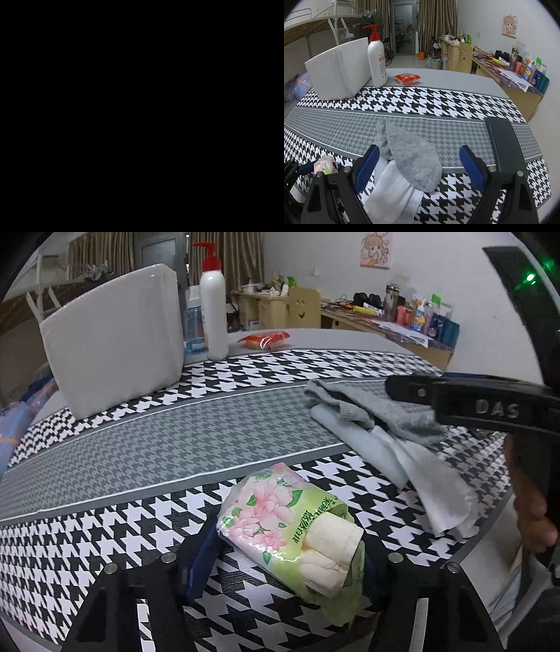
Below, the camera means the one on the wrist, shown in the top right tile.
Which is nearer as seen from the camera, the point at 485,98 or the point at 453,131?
the point at 453,131

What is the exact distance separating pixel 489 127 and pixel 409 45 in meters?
3.94

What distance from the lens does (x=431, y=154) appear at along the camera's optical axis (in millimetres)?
165

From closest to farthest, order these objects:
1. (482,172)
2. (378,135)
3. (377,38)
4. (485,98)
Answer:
1. (482,172)
2. (378,135)
3. (377,38)
4. (485,98)

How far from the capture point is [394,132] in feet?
0.57

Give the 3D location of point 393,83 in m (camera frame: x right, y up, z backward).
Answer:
(-0.090, 0.092, -0.349)

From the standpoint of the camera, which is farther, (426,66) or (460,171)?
(426,66)

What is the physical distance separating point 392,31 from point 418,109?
12.921ft

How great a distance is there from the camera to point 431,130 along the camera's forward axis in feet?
0.70

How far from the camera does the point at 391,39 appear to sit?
10.290 feet

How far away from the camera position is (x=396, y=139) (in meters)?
0.17

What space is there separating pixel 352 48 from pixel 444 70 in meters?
2.43

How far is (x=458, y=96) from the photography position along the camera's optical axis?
1.011ft

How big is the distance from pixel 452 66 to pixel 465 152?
5.815 feet

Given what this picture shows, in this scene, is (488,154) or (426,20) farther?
(426,20)

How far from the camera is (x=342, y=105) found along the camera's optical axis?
26.3cm

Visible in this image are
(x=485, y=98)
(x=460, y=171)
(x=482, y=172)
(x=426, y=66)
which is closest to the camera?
(x=482, y=172)

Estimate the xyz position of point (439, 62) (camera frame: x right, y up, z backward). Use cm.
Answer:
(38.0, 108.0, -228.0)

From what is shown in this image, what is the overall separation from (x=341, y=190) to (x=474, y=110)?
0.959 ft

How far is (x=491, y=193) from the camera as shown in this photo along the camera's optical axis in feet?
0.15

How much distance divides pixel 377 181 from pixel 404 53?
13.379 ft

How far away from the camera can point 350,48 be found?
0.726 ft

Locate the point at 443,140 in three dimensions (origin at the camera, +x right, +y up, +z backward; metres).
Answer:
(0.038, -0.052, -0.194)
